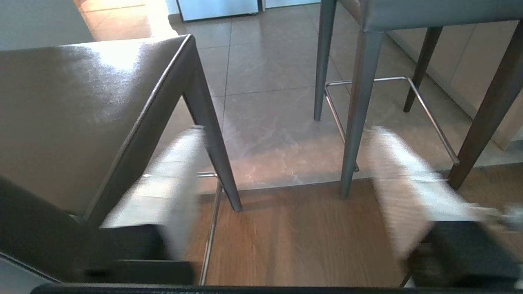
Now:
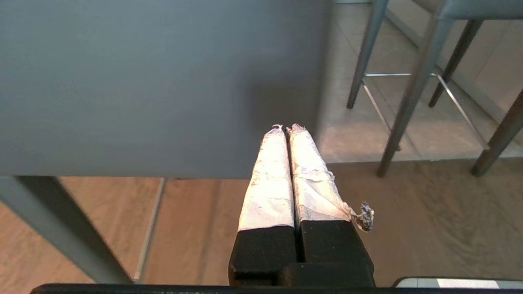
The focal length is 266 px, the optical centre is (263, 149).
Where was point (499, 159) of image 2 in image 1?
[476, 170]
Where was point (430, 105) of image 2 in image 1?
[404, 110]
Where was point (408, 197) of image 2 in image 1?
[372, 221]
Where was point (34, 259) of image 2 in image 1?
out of view
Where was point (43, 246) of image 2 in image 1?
out of view
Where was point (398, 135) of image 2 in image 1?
[352, 156]
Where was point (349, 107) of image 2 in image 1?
[317, 118]
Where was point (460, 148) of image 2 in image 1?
[434, 159]
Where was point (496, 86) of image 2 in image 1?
[471, 87]
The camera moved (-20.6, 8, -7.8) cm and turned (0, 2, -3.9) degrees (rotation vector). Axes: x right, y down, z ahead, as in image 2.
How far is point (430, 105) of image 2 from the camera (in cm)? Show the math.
In image 1: (404, 110)
Lens distortion: small
Without the rotation = (404, 110) rotated by (0, -2, 3.9) degrees = (395, 120)
Parallax in x = 395 - 430 = -35 px
Pixels from centre = 395 - 263 = 132 px
Depth = (focal length · move right - pixels from centre · move ahead) / parallax = (266 · (-20.6) - 132 · (-7.8)) / (-35) = (-5479.6 - (-1029.6)) / (-35) = -4450 / (-35) = 127.1 cm
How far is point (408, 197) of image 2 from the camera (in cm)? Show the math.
In image 1: (372, 221)
Lens distortion: small
Without the rotation = (372, 221) rotated by (0, -2, 3.9) degrees = (356, 227)
Parallax in x = 356 - 408 = -52 px
Pixels from centre = 356 - 263 = 93 px
Depth = (focal length · move right - pixels from centre · move ahead) / parallax = (266 · (-20.6) - 93 · (-7.8)) / (-52) = (-5479.6 - (-725.4)) / (-52) = -4754.2 / (-52) = 91.4 cm
